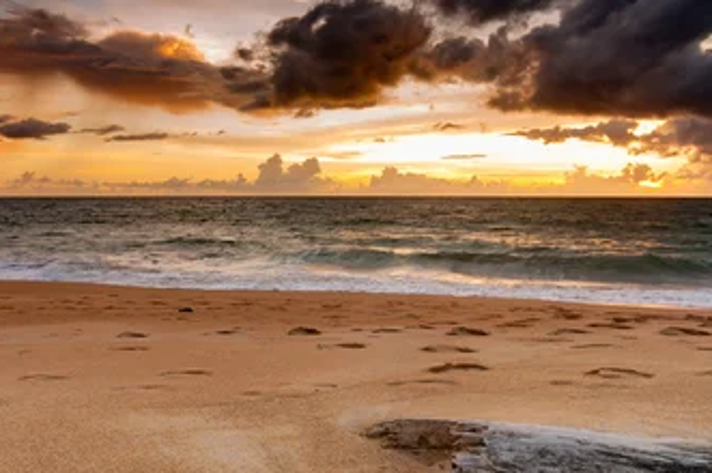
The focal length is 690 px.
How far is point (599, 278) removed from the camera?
19.9 metres

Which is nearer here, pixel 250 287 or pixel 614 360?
pixel 614 360

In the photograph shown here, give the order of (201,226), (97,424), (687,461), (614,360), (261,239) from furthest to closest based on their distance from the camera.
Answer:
1. (201,226)
2. (261,239)
3. (614,360)
4. (97,424)
5. (687,461)

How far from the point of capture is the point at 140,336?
809 cm

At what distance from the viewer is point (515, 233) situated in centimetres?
4308

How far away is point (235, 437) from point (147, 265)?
20.3m

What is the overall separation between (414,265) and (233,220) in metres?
40.0

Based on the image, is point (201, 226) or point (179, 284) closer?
point (179, 284)

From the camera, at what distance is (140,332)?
857 cm

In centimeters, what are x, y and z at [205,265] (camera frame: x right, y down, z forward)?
(-515, 99, 2359)

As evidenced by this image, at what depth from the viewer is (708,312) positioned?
40.4 feet

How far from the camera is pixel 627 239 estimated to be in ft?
121

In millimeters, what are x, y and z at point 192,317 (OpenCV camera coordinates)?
(-2549, 1254, 10786)

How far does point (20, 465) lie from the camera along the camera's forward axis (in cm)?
315

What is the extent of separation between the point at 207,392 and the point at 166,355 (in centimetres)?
184

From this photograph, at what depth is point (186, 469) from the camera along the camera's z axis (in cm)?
315

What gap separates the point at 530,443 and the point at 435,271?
18.7 m

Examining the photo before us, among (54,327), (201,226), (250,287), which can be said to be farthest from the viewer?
(201,226)

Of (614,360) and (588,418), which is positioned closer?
(588,418)

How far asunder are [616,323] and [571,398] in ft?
18.1

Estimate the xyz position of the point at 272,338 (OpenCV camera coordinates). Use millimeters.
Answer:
(-959, 1162, 7922)

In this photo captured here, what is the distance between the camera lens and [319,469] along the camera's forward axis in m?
3.20

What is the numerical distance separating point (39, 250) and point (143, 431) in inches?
1092
